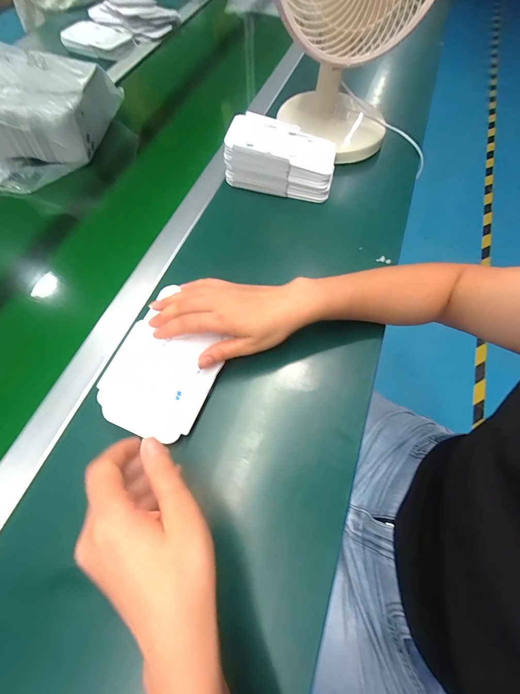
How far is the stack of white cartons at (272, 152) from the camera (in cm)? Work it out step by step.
Opposite edges: (224, 145), (334, 169)
True size ≈ 17.5 cm
Apparent size = √((334 − 224)² + (169 − 145)²) = 113 px
Focal length ≈ 300 px
Distance from the camera = focal length × true size / apparent size = 300 × 17.5 / 113 = 46.5 cm
